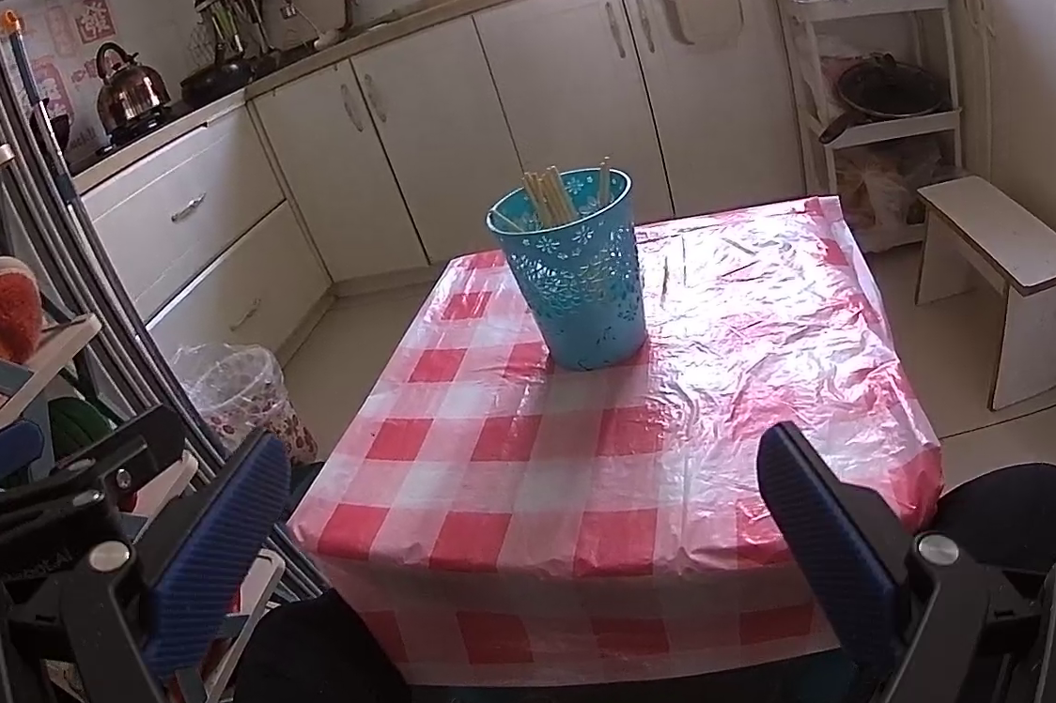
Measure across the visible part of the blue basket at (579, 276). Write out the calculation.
True size: about 10.8 cm
Opposite edges: (522, 293), (636, 252)
Apparent size = sqrt((636 - 522)^2 + (293 - 252)^2) = 121 px
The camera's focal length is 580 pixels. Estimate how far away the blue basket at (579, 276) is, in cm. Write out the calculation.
Distance from the camera = focal length * true size / apparent size = 580 * 10.8 / 121 = 51.8 cm
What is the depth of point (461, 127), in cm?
150.4
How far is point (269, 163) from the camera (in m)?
1.63
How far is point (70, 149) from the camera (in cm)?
138.6
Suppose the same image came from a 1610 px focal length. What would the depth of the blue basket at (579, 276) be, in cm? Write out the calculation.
Distance from the camera = focal length * true size / apparent size = 1610 * 10.8 / 121 = 143.7 cm
